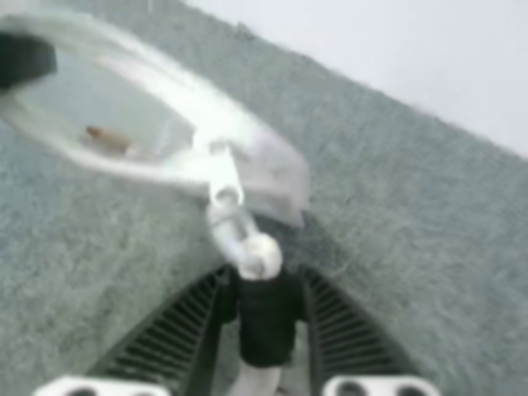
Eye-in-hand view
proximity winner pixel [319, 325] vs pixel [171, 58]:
pixel [319, 325]
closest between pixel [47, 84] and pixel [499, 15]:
pixel [499, 15]
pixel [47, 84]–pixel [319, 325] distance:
16 in
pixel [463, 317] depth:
10 in
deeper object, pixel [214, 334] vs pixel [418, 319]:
pixel [418, 319]
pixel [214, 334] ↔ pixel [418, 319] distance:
8 in
